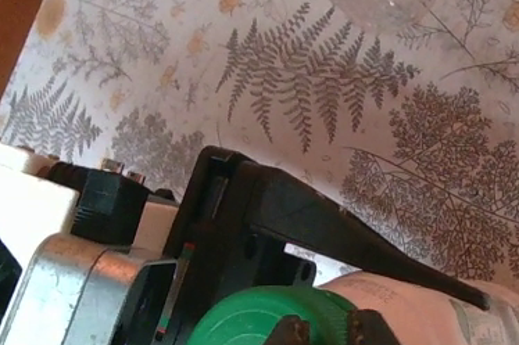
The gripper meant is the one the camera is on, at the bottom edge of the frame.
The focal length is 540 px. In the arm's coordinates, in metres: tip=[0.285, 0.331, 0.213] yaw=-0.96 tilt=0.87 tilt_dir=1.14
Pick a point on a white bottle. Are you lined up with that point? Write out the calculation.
White bottle: at (483, 342)
Where the gripper would land if lowered vertically: (417, 328)
Gap right in the picture ≈ 0.004 m
Gap up in the picture ≈ -0.006 m
Picture right, in the arm's axes = (cos(yaw), sin(yaw)) = (cos(-0.96), sin(-0.96)) = (0.574, -0.819)
Picture up, in the arm's axes = (-sin(yaw), cos(yaw)) = (0.819, 0.574)
Move = gap right × picture right + gap up × picture up = 0.004 × (0.574, -0.819) + (-0.006) × (0.819, 0.574) = (-0.003, -0.007) m
Goal = tip + move = (0.285, 0.331) + (-0.003, -0.007) = (0.282, 0.324) m
Length of the move = √((-0.003)² + (-0.007)²) = 0.008 m
Lined up (within 0.02 m)? 0.008 < 0.02, so yes
